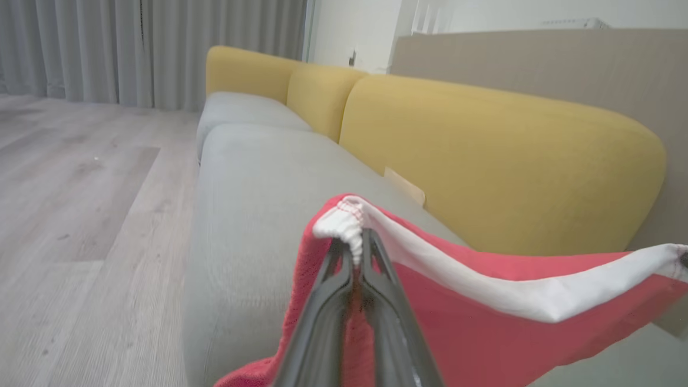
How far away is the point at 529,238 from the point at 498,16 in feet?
4.05

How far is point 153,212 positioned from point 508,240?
125.5 cm

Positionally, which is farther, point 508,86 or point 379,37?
point 379,37

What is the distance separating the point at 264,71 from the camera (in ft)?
7.97

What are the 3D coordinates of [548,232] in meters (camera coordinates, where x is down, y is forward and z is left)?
(0.076, 0.534, -0.398)

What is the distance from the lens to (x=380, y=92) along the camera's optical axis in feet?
3.82

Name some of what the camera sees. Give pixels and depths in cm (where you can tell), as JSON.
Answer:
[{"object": "grey sofa seat", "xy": [254, 182], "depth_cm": 68.8}, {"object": "garment", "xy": [508, 330]}]

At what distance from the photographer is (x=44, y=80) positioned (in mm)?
2589

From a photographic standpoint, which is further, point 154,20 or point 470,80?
point 154,20

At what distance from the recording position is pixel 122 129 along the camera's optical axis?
212.1 cm

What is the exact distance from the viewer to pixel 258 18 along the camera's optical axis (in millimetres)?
3073

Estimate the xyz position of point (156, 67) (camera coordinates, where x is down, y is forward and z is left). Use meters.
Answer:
(-1.235, 2.899, 1.835)

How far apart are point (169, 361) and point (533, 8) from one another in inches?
67.85

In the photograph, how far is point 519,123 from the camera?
2.022ft

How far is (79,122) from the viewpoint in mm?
2118

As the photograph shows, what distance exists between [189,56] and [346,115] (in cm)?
241.4

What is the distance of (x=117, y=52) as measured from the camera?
2717 millimetres

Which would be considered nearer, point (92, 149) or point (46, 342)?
point (46, 342)
